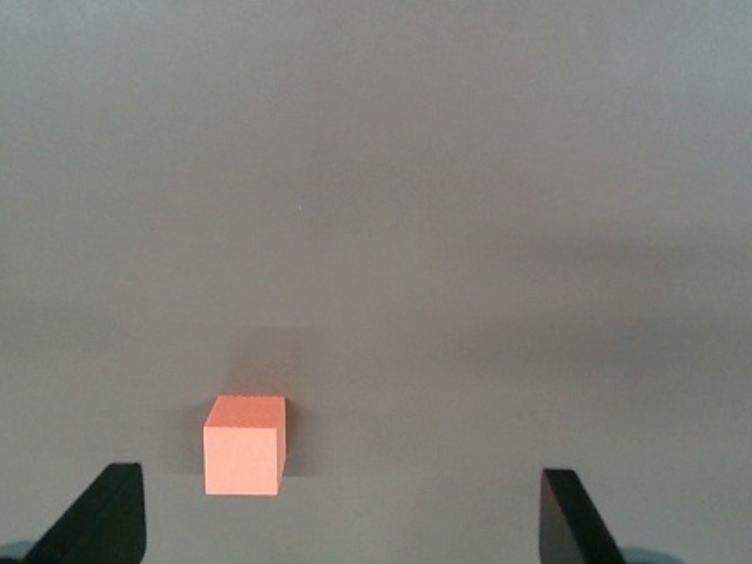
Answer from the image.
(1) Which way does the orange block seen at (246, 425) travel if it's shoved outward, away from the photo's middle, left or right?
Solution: left
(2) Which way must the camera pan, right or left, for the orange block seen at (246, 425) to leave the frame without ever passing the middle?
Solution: right
